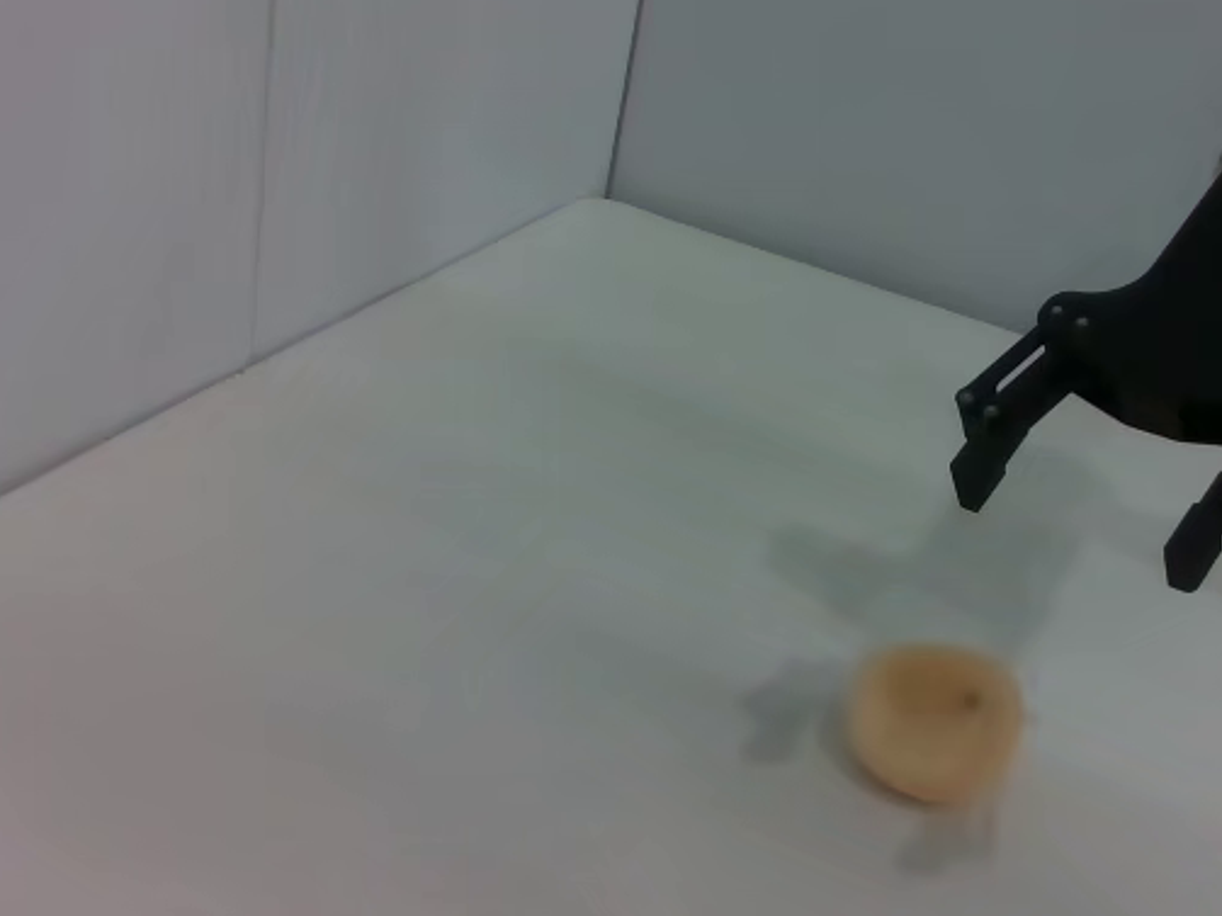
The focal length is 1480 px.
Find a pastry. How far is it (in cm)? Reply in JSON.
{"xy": [936, 717], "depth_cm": 54.8}
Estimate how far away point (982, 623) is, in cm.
64.4
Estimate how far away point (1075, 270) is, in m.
0.941
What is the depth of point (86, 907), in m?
0.409
